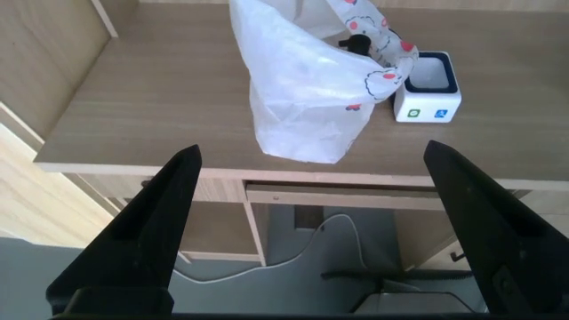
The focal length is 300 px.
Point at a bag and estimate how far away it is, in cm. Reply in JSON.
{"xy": [302, 80], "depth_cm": 34.3}
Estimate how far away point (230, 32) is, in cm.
64.2
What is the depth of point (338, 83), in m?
0.35
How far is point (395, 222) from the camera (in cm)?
113.2
